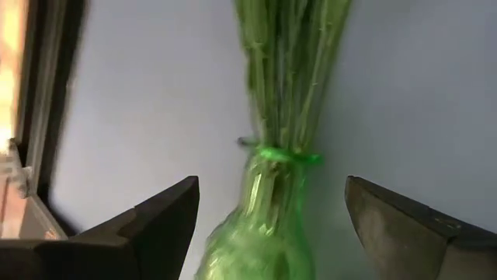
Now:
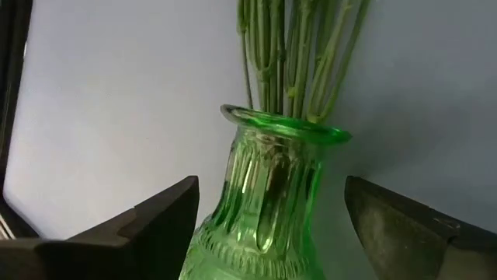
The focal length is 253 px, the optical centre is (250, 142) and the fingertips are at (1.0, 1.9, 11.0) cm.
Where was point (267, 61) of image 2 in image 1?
[268, 111]
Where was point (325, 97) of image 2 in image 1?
[307, 131]
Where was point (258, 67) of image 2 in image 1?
[262, 116]
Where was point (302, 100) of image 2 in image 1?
[292, 133]
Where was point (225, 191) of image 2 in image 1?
[242, 195]
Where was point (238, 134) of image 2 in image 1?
[249, 160]
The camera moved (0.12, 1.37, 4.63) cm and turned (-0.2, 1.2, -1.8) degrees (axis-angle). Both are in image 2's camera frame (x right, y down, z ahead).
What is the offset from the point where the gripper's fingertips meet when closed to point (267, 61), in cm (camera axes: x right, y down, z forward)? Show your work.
Same point in image 1: (268, 111)
Lens distortion: small
Without the rotation = (268, 111) rotated by (0.2, -1.2, 1.8) degrees = (264, 111)
Parallax in y = 111 - 61 = 50 px
Pixels from centre = 111 - 142 = -31 px
Depth = (focal length * move down - pixels from centre * move ahead) / parallax = (253 * 1.37 - (-31) * 4.63) / 50 = (346.61 - (-143.53)) / 50 = 490.14 / 50 = 9.8 cm
Right of the camera = (x - centre x) * depth / focal length = (267 - 250) * 9.8 / 253 = 0.7 cm
Down from the camera = (y - centre y) * depth / focal length = (61 - 142) * 9.8 / 253 = -3.1 cm
Offset = (right, down, depth) - fingertips = (0.7, -3.1, 9.8) - (1.0, 1.9, 11.0) = (-0.3, -5.0, -1.2) cm
Between the fingers? no
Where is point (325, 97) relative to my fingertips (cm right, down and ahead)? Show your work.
Same point in image 1: (307, 131)
Lens distortion: small
Without the rotation = (307, 131) rotated by (0.2, -1.2, 1.8) degrees = (302, 132)
Parallax in y = 132 - 97 = 35 px
Pixels from centre = 132 - 142 = -10 px
Depth = (focal length * move down - pixels from centre * move ahead) / parallax = (253 * 1.37 - (-10) * 4.63) / 35 = (346.61 - (-46.3)) / 35 = 392.91 / 35 = 11.2 cm
Right of the camera = (x - centre x) * depth / focal length = (325 - 250) * 11.2 / 253 = 3.3 cm
Down from the camera = (y - centre y) * depth / focal length = (97 - 142) * 11.2 / 253 = -2.0 cm
Offset = (right, down, depth) - fingertips = (3.3, -2.0, 11.2) - (1.0, 1.9, 11.0) = (2.3, -3.9, 0.2) cm
Between the fingers? no
